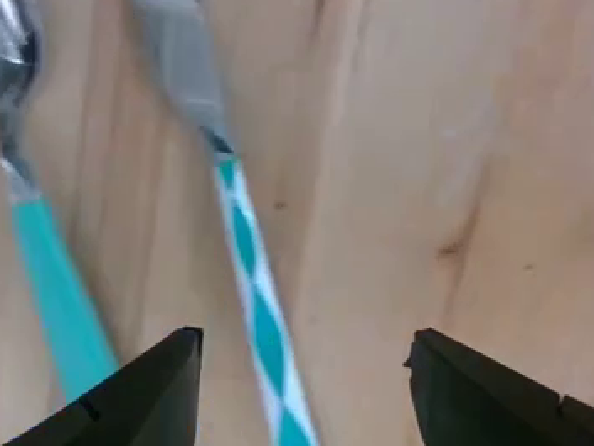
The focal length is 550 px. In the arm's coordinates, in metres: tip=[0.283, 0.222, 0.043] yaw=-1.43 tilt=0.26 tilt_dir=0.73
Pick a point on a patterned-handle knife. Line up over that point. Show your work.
Patterned-handle knife: at (266, 329)
Going straight down, the gripper lands at: (328, 304)
Offset right in the picture: about -0.018 m
Offset up in the picture: about -0.007 m
Picture right, in the arm's axes = (cos(yaw), sin(yaw)) = (cos(-1.43), sin(-1.43)) = (0.140, -0.990)
Picture up, in the arm's axes = (-sin(yaw), cos(yaw)) = (0.990, 0.140)
Move = offset right * picture right + offset up * picture up = -0.018 * (0.140, -0.990) + (-0.007) * (0.990, 0.140) = (-0.009, 0.017) m
Target = tip + move = (0.283, 0.222) + (-0.009, 0.017) = (0.274, 0.239) m
Length of the move = sqrt((-0.009)^2 + 0.017^2) = 0.019 m
Lined up to begin with (within 0.02 m)? 0.019 < 0.02, so yes
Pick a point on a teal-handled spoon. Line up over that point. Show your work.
Teal-handled spoon: at (31, 201)
Going straight down, the gripper lands at: (328, 304)
Offset right in the picture: about -0.088 m
Offset up in the picture: about 0.030 m
Picture right, in the arm's axes = (cos(yaw), sin(yaw)) = (cos(-1.43), sin(-1.43)) = (0.140, -0.990)
Picture up, in the arm's axes = (-sin(yaw), cos(yaw)) = (0.990, 0.140)
Move = offset right * picture right + offset up * picture up = -0.088 * (0.140, -0.990) + 0.030 * (0.990, 0.140) = (0.017, 0.091) m
Target = tip + move = (0.283, 0.222) + (0.017, 0.091) = (0.300, 0.313) m
Length of the move = sqrt(0.017^2 + 0.091^2) = 0.093 m
Lined up to begin with (within 0.02 m)? 0.093 >= 0.02, so no
